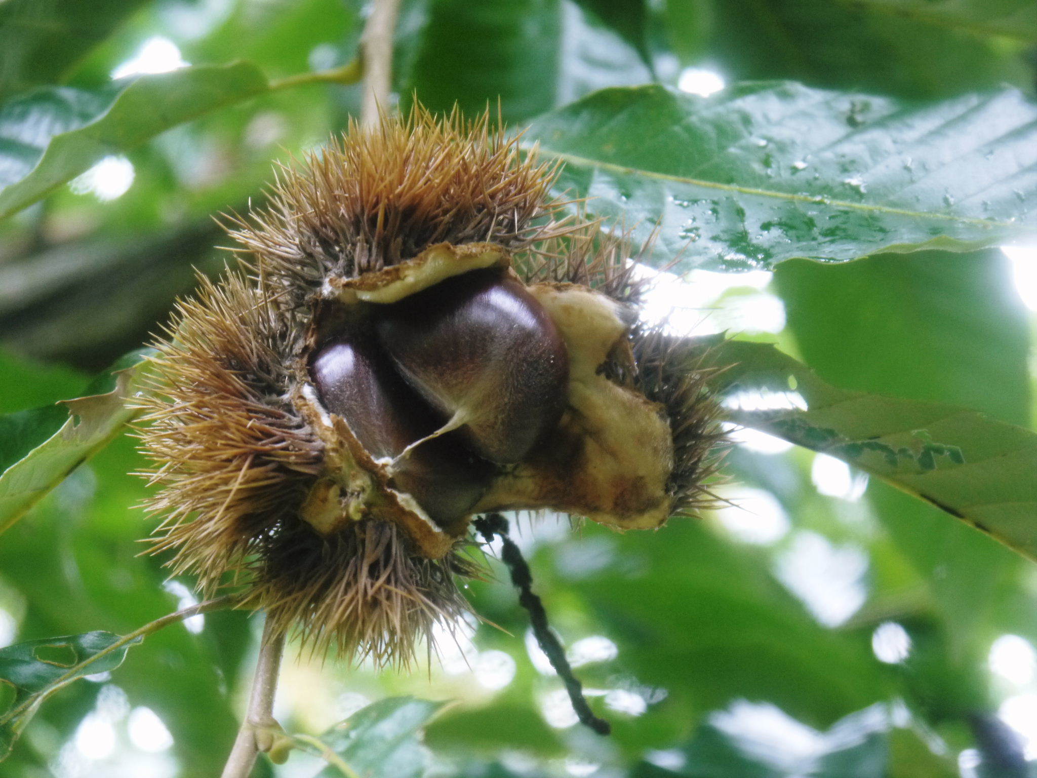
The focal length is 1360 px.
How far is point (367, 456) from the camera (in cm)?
18.6
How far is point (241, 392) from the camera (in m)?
0.193
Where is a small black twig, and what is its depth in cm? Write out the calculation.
Location: (539, 617)
Endpoints: (487, 513), (599, 733)
Size in pixels = sqrt((599 - 487)^2 + (733 - 513)^2) = 247 px
Real size ≈ 4.0 cm
Depth = focal length * real size / size in pixels = 1360 * 4.0 / 247 = 22.0 cm
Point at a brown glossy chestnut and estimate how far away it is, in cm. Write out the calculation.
Location: (399, 426)
Endpoints: (325, 343), (470, 509)
Size in pixels = sqrt((470 - 325)^2 + (509 - 343)^2) = 220 px
Real size ≈ 3.2 cm
Depth = focal length * real size / size in pixels = 1360 * 3.2 / 220 = 19.8 cm
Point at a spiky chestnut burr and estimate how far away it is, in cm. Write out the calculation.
Location: (411, 387)
Endpoints: (154, 511), (631, 271)
Size in pixels = sqrt((631 - 154)^2 + (511 - 271)^2) = 534 px
Real size ≈ 7.7 cm
Depth = focal length * real size / size in pixels = 1360 * 7.7 / 534 = 19.6 cm
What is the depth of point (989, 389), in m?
0.269
